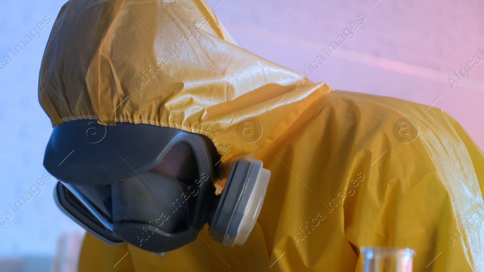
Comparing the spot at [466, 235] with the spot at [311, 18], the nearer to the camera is the spot at [466, 235].
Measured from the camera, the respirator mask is 91 centimetres away.
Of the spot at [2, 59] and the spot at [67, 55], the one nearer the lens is the spot at [67, 55].
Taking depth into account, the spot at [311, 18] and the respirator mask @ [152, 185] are 173 centimetres apart.
